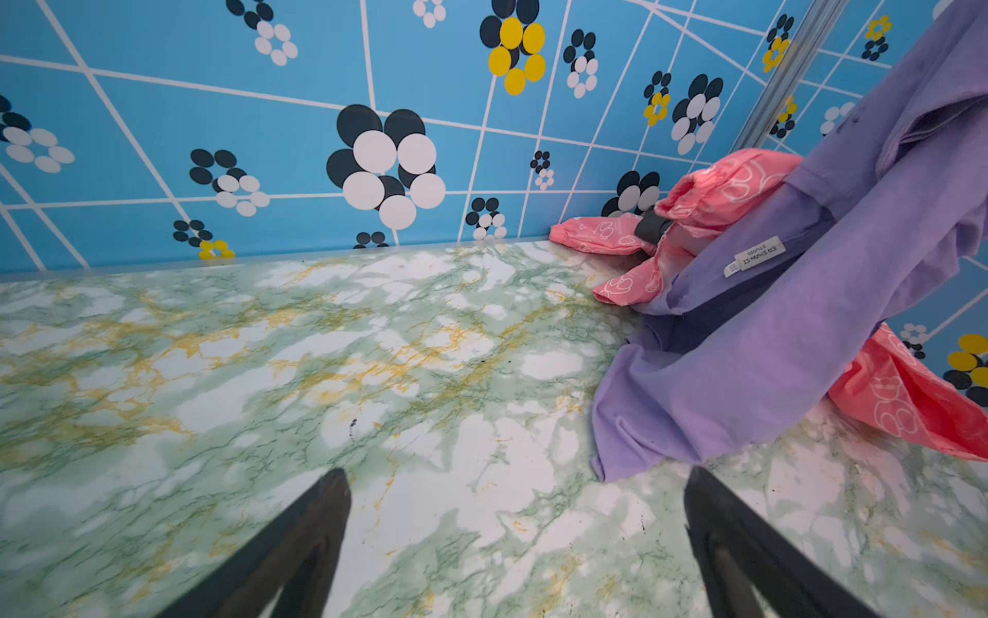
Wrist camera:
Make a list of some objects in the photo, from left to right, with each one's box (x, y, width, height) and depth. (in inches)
- pink patterned cloth: [550, 213, 106, 42], 23.6 in
- purple cloth: [592, 0, 396, 480], 8.8 in
- pink patterned cloth: [593, 149, 209, 156], 12.9 in

